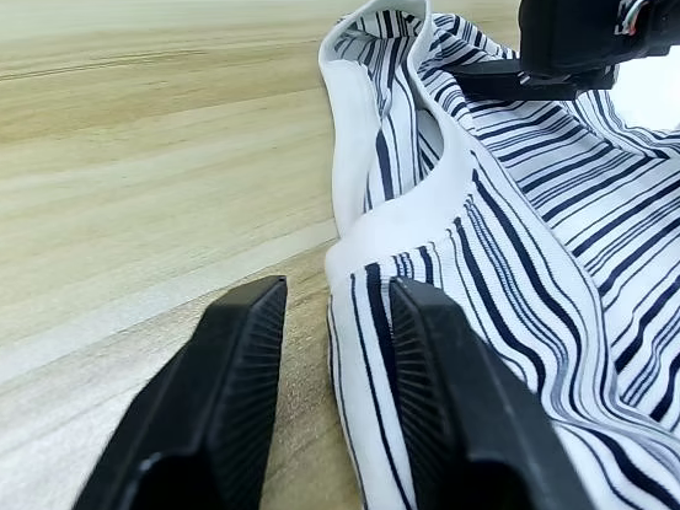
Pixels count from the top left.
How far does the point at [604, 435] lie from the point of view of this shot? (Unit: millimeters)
Roughly 92 mm from the viewpoint.
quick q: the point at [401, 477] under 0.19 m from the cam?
yep
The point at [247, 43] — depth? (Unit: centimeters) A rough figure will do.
20 cm or so.
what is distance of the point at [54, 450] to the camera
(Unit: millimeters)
80 mm or so.
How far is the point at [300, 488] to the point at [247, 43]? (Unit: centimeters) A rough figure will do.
20 cm or so.
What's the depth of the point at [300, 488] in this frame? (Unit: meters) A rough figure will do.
Close to 0.09 m.
